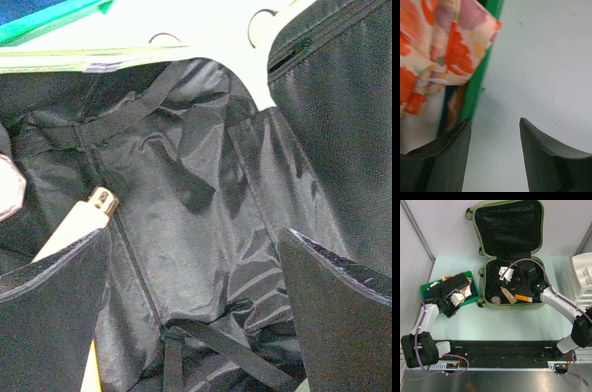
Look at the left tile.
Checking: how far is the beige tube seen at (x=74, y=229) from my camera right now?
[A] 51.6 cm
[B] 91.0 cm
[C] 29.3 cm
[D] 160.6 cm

C

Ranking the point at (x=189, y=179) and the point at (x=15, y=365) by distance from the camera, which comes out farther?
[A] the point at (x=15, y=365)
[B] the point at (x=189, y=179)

B

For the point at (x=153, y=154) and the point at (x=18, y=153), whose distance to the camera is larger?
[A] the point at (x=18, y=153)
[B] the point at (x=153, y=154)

B

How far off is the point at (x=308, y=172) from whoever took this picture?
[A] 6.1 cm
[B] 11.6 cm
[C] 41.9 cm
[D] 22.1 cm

C

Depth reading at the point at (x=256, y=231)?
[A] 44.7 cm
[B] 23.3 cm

A

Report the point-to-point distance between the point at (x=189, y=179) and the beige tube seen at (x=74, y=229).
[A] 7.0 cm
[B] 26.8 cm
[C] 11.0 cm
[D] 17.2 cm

D

